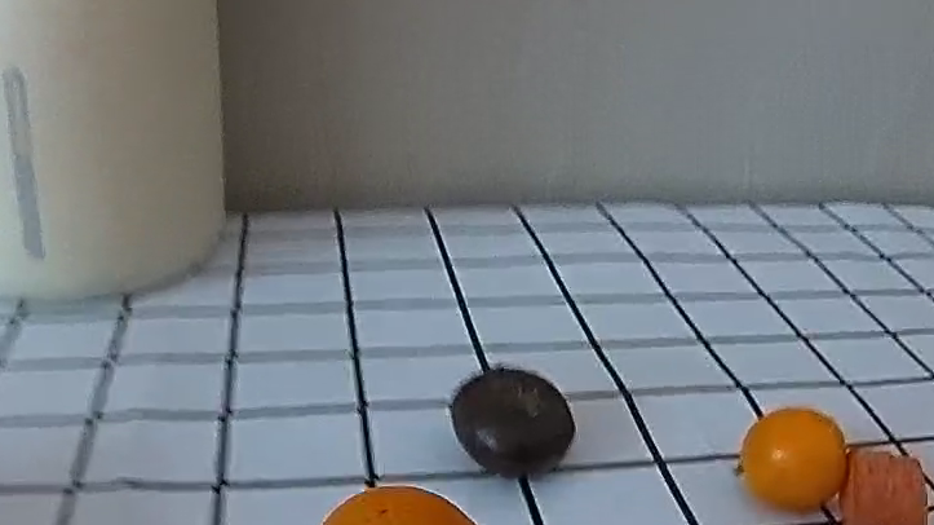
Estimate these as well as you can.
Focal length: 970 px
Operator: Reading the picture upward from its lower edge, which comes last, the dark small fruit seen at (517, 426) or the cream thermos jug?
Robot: the cream thermos jug
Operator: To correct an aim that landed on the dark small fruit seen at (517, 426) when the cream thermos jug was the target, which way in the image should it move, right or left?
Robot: left
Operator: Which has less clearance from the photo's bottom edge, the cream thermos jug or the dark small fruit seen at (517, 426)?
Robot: the dark small fruit
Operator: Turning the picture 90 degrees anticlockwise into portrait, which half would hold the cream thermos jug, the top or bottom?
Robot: bottom
